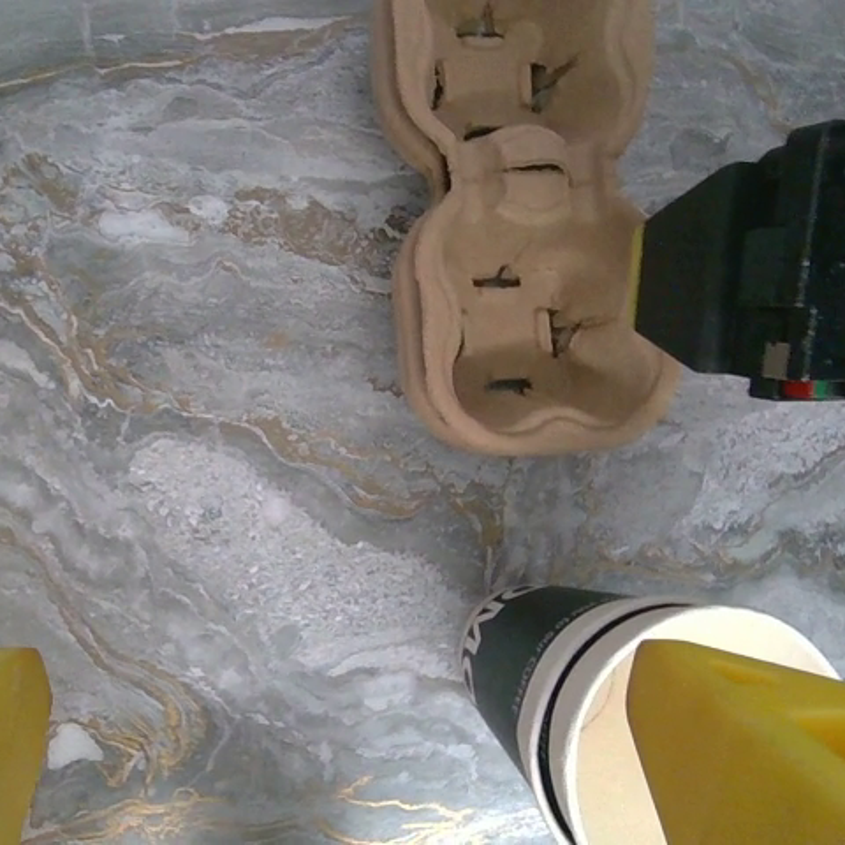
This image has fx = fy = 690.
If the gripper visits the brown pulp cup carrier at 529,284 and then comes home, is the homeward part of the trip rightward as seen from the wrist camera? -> No
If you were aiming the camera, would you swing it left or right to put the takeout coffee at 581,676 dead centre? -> Right
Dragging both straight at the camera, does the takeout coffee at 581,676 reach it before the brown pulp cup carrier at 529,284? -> Yes
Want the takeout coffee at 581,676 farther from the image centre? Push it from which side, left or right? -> Left
